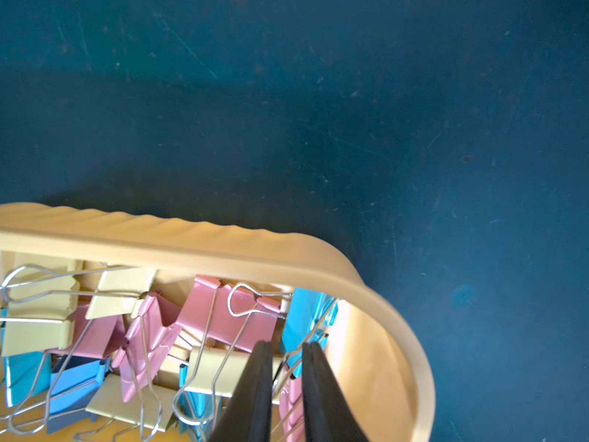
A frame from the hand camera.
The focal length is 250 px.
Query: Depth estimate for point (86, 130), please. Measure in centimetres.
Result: around 12.9 centimetres
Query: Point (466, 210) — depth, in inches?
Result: around 5.4 inches
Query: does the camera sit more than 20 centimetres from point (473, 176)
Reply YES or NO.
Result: NO
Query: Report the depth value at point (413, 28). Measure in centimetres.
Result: around 11.6 centimetres
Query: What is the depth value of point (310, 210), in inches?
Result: around 5.4 inches
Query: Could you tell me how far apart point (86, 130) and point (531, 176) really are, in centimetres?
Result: around 23.5 centimetres
